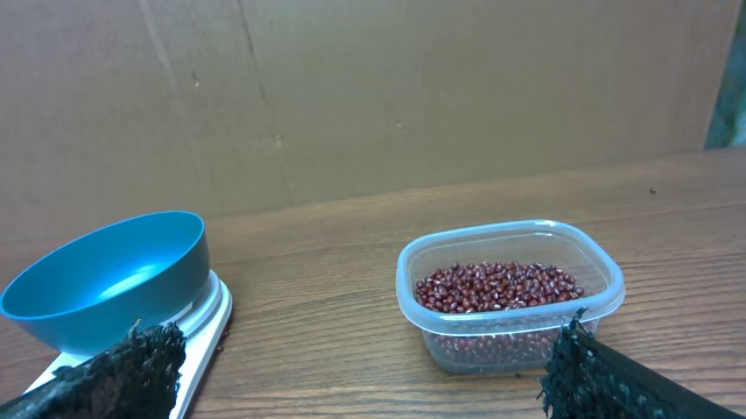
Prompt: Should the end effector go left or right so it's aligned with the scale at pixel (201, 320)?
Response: left

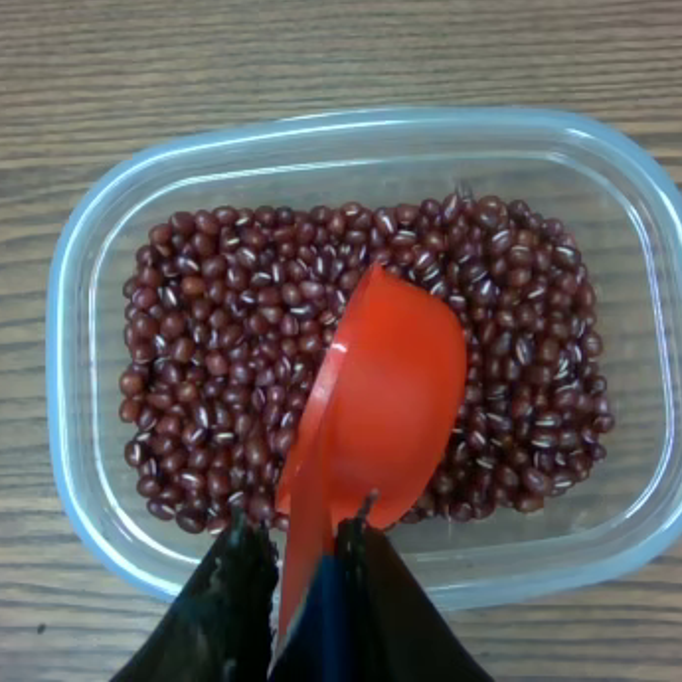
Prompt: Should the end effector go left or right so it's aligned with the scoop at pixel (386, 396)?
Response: right

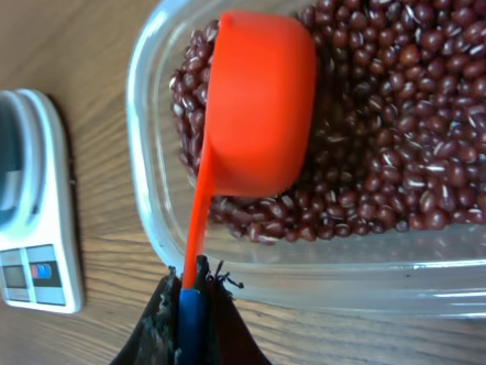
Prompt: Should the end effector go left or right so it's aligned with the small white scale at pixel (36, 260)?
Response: left

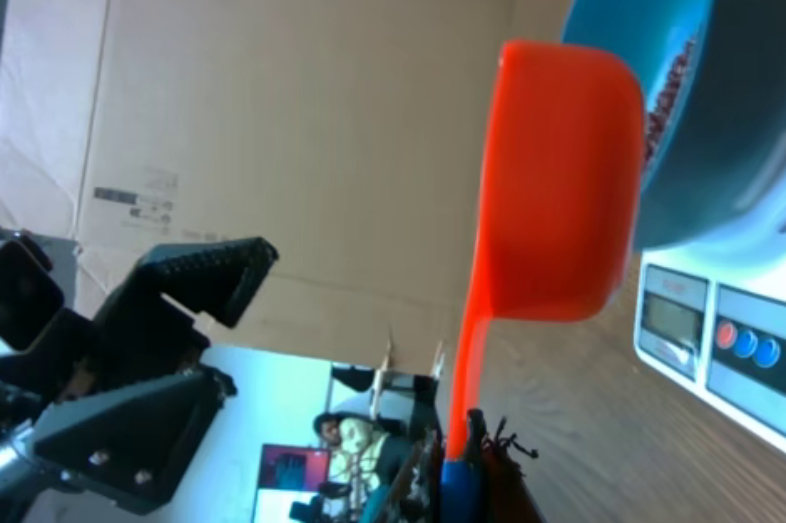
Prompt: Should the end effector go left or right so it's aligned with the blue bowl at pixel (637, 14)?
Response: right

